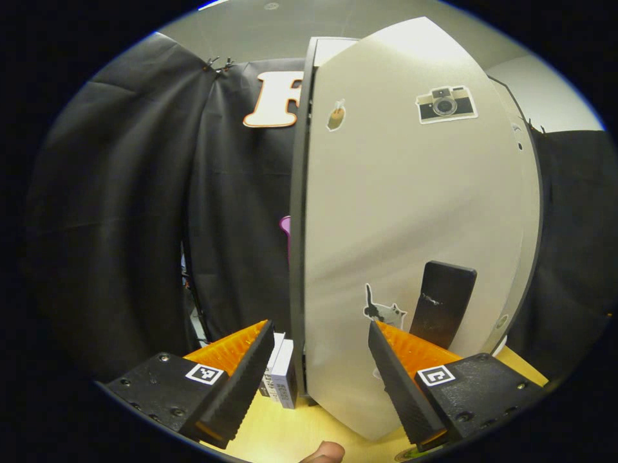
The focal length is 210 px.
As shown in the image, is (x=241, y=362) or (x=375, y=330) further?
(x=375, y=330)

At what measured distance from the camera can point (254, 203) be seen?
0.627 metres

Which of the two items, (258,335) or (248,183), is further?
(248,183)

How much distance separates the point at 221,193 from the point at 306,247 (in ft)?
1.529

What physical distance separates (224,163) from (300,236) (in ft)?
1.608

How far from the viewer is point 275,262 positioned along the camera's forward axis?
0.660 metres

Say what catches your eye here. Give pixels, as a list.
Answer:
- wooden table [293, 431]

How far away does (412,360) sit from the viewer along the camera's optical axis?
0.078 metres

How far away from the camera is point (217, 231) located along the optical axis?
2.074 ft

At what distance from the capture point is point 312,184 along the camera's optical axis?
0.873 ft

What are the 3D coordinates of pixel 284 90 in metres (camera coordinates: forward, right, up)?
(0.544, -0.096, 0.544)

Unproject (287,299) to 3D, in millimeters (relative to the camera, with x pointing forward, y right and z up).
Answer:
(682, -78, -272)

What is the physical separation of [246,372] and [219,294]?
0.662 meters

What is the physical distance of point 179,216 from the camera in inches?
21.76

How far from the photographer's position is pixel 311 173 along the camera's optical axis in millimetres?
266

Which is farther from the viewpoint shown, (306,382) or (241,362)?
(306,382)

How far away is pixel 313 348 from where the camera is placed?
0.290 metres

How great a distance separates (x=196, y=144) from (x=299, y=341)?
703 mm
